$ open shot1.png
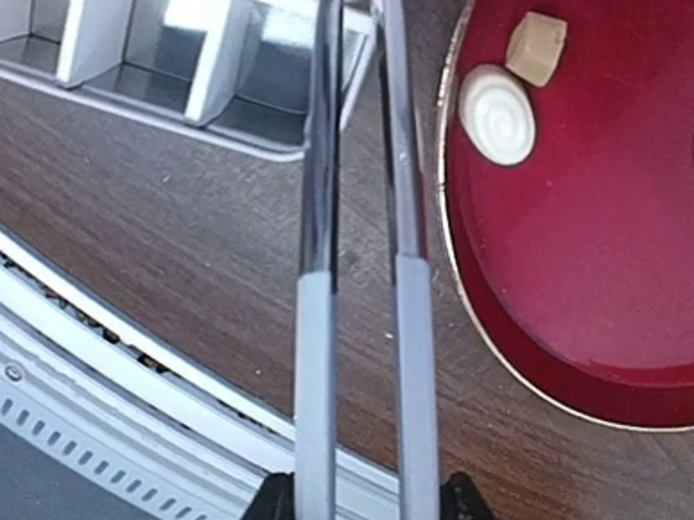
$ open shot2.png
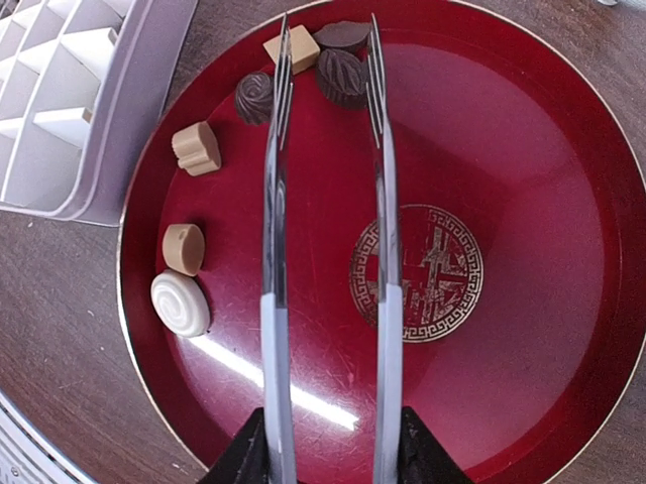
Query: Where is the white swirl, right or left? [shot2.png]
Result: left
